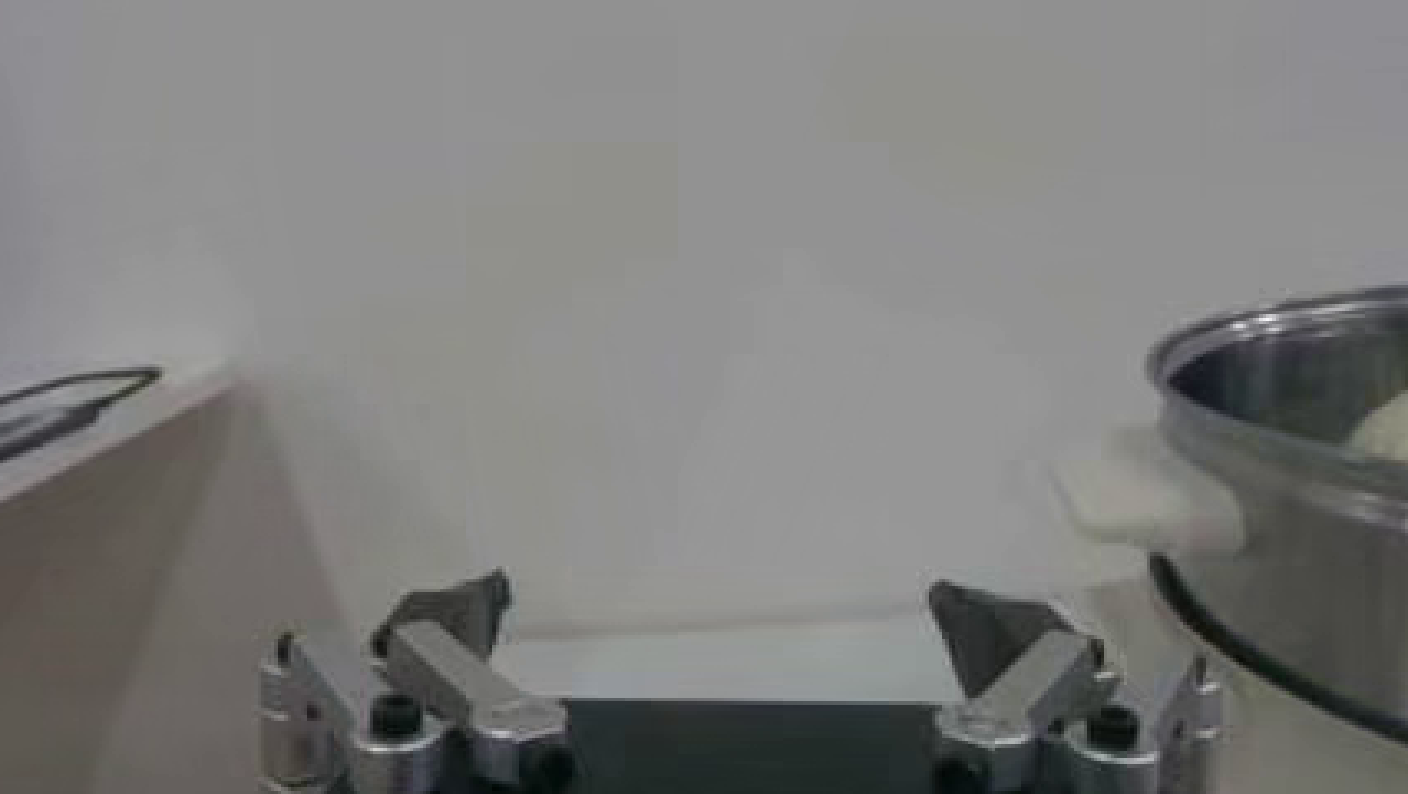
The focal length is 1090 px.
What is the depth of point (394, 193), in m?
0.689
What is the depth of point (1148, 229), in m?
0.644
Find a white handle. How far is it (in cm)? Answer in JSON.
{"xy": [1135, 491], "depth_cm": 33.0}
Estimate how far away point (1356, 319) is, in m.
0.428
